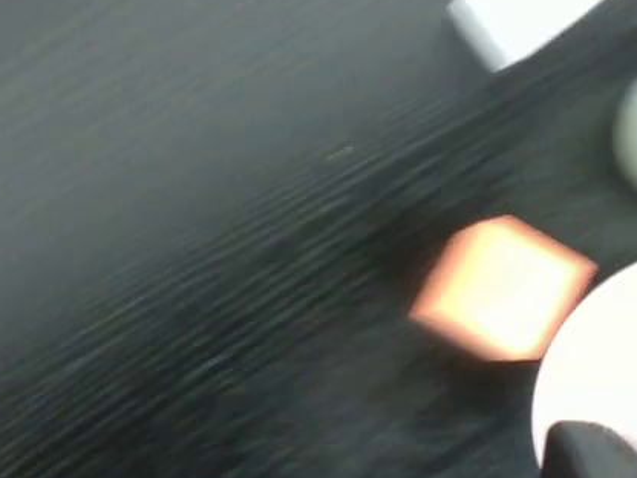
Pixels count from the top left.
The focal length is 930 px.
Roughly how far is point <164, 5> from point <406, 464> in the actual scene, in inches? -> 8.3
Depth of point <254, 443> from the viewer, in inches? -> 14.2
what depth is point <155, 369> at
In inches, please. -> 14.2
